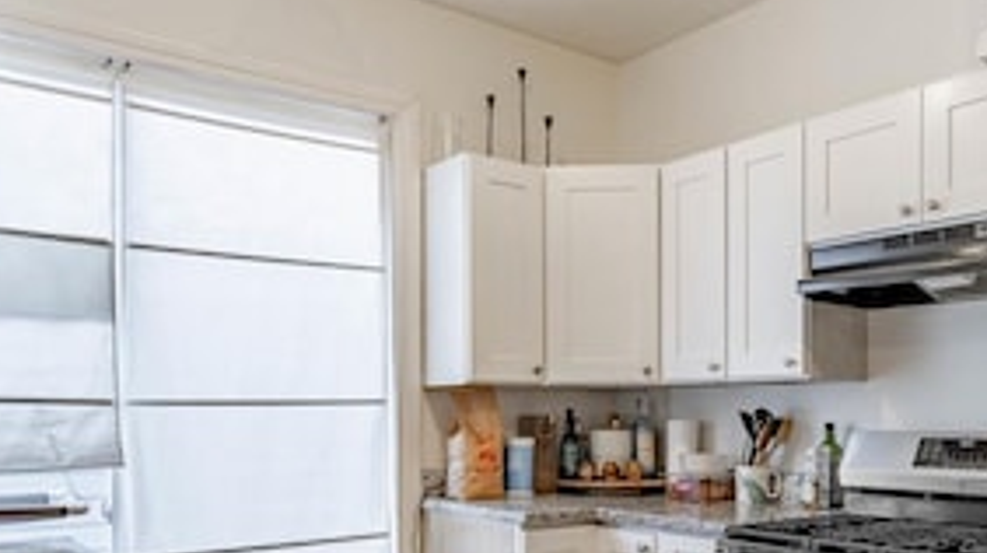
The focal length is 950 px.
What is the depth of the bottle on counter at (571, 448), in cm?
369.9
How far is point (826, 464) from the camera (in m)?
3.096
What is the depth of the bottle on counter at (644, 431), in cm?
371.7
